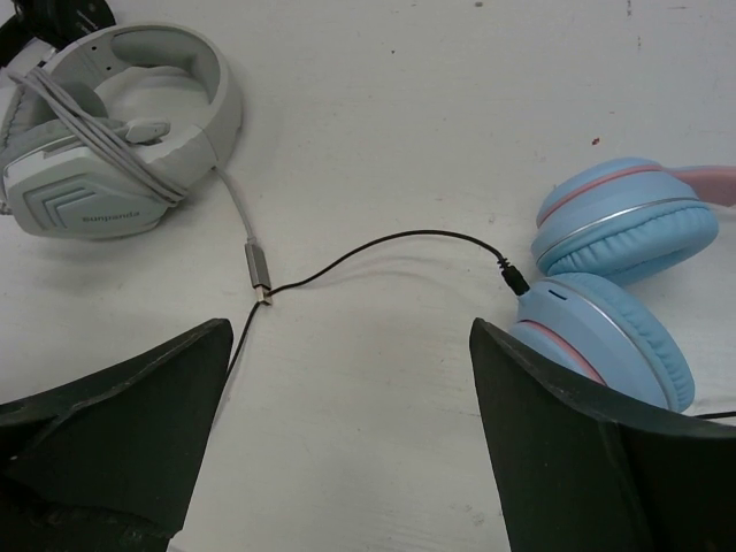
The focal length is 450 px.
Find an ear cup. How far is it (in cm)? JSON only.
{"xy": [622, 229], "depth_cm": 20.4}
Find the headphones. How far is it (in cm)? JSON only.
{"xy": [64, 190], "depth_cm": 30.4}
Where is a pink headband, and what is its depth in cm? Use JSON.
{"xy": [714, 183], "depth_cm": 25.7}
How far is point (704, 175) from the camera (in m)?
0.26
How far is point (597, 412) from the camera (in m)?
0.08
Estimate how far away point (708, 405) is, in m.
0.24
